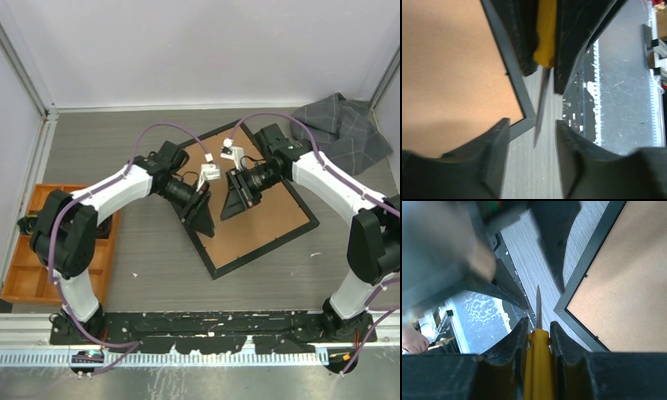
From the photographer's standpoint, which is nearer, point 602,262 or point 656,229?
point 656,229

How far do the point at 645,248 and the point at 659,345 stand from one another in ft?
0.377

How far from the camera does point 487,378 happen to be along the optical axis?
0.153 ft

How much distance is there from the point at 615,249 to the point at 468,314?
1.900 feet

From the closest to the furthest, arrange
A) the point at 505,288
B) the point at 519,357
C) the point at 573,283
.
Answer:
1. the point at 519,357
2. the point at 505,288
3. the point at 573,283

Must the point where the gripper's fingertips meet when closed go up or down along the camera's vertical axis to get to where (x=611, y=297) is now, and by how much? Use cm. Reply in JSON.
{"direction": "up", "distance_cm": 2.4}

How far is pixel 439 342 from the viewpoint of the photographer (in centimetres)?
104.6

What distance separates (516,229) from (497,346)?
354 mm

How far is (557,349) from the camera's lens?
85 millimetres

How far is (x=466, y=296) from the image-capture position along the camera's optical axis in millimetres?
665

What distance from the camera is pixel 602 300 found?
24.6 cm

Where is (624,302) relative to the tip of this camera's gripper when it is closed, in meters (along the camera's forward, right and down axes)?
(0.076, 0.111, -0.017)

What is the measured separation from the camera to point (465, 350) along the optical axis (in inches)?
30.66

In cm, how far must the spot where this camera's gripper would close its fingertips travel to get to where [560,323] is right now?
20.2

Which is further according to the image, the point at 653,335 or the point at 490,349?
the point at 653,335

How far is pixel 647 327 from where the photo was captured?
8.21 inches

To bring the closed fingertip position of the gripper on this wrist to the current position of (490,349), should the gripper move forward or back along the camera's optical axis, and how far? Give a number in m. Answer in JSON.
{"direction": "back", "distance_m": 0.061}

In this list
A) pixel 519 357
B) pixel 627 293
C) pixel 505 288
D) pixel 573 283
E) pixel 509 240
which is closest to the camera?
pixel 519 357

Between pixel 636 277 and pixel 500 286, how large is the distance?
6.48 inches

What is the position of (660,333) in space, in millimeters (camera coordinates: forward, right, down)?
(199, 146, 38)

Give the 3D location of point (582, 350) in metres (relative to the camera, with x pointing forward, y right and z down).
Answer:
(0.084, 0.023, 0.024)

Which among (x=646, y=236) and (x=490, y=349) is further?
(x=646, y=236)

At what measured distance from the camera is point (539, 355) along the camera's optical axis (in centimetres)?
10.6

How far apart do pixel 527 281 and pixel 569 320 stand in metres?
0.144

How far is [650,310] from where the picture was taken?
202 mm

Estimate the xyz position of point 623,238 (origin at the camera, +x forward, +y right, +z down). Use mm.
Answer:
(213, 109, -75)

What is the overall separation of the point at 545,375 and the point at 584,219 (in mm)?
250
